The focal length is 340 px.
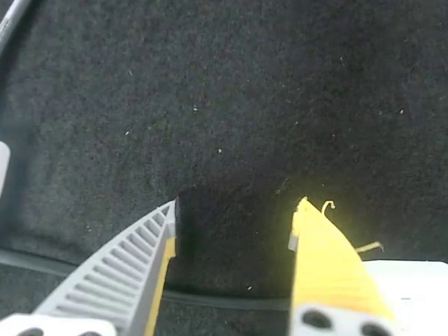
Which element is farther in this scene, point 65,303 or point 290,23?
point 290,23

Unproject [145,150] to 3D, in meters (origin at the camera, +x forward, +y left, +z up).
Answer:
(0.136, 0.031, 0.007)

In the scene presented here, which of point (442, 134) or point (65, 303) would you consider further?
point (442, 134)

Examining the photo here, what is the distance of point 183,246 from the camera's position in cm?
13.8

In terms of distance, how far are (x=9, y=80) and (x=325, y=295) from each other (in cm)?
13.1

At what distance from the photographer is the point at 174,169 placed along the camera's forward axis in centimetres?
13.7

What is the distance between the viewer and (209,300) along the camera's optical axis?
140mm

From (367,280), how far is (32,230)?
4.60 inches

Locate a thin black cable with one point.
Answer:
(229, 299)

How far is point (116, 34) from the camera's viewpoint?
0.134 metres

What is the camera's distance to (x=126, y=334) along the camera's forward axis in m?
0.073

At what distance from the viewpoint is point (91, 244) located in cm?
13.3

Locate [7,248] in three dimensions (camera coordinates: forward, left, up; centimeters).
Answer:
(12.8, 8.2, -3.0)

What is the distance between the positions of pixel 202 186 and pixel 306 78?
6.4 cm

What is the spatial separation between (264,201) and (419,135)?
7.6 cm

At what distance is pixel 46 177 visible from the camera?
130 millimetres

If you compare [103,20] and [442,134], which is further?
[442,134]

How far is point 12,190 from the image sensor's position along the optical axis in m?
0.128
